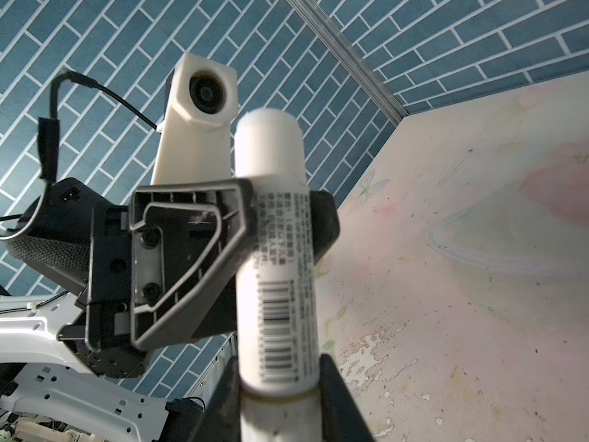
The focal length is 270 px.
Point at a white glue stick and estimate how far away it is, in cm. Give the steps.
Pixel: (274, 277)
Edges: (236, 277), (312, 275)
Size in pixels = √((312 - 236)² + (277 - 275)²) = 76 px
Real size ≈ 2.3 cm
Distance = focal length · real size / size in pixels = 270 · 2.3 / 76 = 8.2 cm
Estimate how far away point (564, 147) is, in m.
0.337
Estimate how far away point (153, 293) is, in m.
0.116
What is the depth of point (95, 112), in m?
0.602
